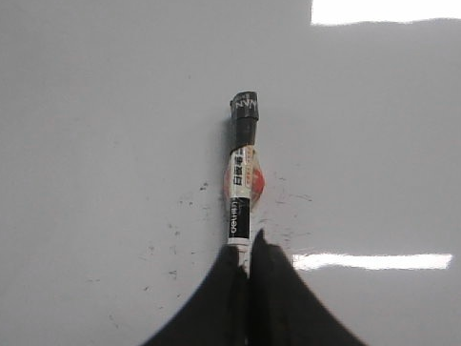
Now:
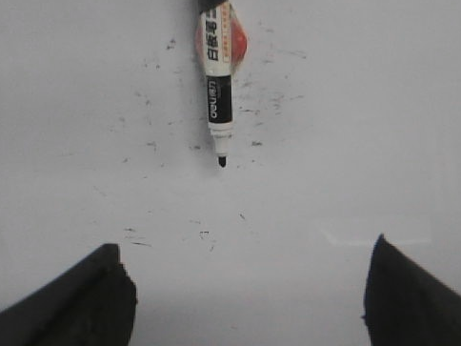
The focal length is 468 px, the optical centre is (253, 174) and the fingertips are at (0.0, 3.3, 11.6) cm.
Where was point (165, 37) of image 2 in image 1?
[200, 180]
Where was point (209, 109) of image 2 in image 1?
[229, 228]
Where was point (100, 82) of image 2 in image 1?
[140, 214]
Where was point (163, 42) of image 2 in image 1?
[197, 184]
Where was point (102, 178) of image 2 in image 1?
[119, 307]
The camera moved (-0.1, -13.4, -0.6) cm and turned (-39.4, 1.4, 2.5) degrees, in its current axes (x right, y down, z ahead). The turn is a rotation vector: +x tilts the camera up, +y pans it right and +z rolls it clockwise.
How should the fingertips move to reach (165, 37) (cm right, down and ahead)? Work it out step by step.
In image 1: (200, 180)
Lens distortion: small
With the camera's turn undone = (200, 180) rotated by (39.4, -1.4, -2.5) degrees = (163, -197)
Disparity in y = -197 - 37 = -234 px
Pixels from centre = -197 - 174 = -371 px
Depth = (focal length * move down - pixels from centre * move ahead) / disparity = (468 * (-13.4) - (-371) * (-0.6)) / (-234) = (-6271.2 - 222.6) / (-234) = -6493.8 / (-234) = 27.8 cm
Right of the camera = (x - centre x) * depth / focal length = (165 - 253) * 27.8 / 468 = -5.2 cm
Down from the camera = (y - centre y) * depth / focal length = (37 - 174) * 27.8 / 468 = -8.1 cm
From the fingertips = (right, down, depth) - fingertips = (-5.2, -8.1, 27.8) - (0.0, 3.3, 11.6) = (-5.2, -11.4, 16.2) cm
Would the fingertips close on that exact spot? no
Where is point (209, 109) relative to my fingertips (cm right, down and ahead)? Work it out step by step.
In image 1: (229, 228)
Lens distortion: small
With the camera's turn undone = (229, 228) rotated by (39.4, -1.4, -2.5) degrees = (206, -126)
Disparity in y = -126 - 109 = -235 px
Pixels from centre = -126 - 174 = -300 px
Depth = (focal length * move down - pixels from centre * move ahead) / disparity = (468 * (-13.4) - (-300) * (-0.6)) / (-235) = (-6271.2 - 180) / (-235) = -6451.2 / (-235) = 27.5 cm
Right of the camera = (x - centre x) * depth / focal length = (209 - 253) * 27.5 / 468 = -2.6 cm
Down from the camera = (y - centre y) * depth / focal length = (109 - 174) * 27.5 / 468 = -3.8 cm
From the fingertips = (right, down, depth) - fingertips = (-2.6, -3.8, 27.5) - (0.0, 3.3, 11.6) = (-2.6, -7.1, 15.9) cm
Would the fingertips close on that exact spot? no
